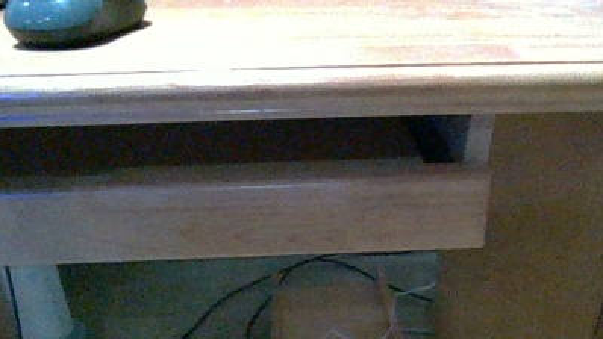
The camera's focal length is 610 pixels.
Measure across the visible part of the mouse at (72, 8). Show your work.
Physical size ≈ 8.7 cm
Edges: (5, 8), (146, 8)
Size in pixels = 146 - 5 = 141 px
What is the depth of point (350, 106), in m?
0.314
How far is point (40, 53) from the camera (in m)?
0.339
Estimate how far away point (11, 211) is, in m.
0.327
